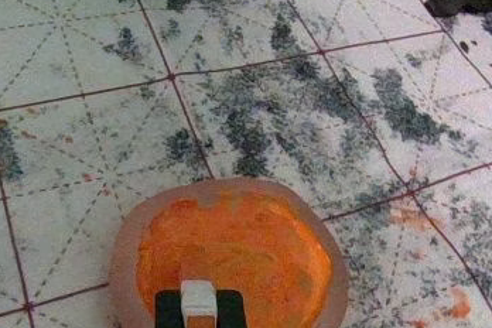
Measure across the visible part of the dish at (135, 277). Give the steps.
Physical size ≈ 10.0 cm
Opposite edges: (114, 258), (346, 278)
Size in pixels = √((346 − 114)² + (278 − 258)²) = 233 px
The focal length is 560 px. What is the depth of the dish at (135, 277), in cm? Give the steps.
Depth = focal length × physical size / size in pixels = 560 × 10.0 / 233 = 24.0 cm
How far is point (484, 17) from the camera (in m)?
0.380
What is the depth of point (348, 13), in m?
0.359
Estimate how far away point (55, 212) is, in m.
0.249
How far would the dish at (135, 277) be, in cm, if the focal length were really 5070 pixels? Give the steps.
Depth = focal length × physical size / size in pixels = 5070 × 10.0 / 233 = 217.6 cm
